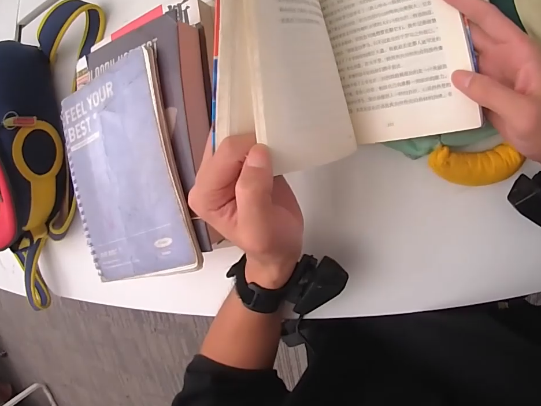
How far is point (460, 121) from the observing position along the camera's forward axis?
0.227 metres

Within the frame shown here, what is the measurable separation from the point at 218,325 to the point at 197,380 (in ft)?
0.250

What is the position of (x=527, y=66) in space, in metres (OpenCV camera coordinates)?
(0.166, -0.086, 0.173)

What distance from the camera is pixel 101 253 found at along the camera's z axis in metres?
0.340

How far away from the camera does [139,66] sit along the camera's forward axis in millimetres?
286

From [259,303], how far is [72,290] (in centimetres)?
41.6

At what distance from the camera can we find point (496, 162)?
0.255 m

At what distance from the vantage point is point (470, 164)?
259 millimetres

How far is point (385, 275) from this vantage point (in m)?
0.324

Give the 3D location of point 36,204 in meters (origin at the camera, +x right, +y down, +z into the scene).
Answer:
(-0.341, 0.012, 0.432)

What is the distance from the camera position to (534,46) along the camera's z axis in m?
0.170

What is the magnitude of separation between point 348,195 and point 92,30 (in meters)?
0.425

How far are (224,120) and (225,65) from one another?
0.122ft

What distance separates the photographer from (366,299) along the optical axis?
33.5 centimetres

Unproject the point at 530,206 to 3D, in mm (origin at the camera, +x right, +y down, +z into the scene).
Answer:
(213, 8, 236)

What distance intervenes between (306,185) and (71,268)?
1.410 feet

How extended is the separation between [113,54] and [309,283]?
290mm

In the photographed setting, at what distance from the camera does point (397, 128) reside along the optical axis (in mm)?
254
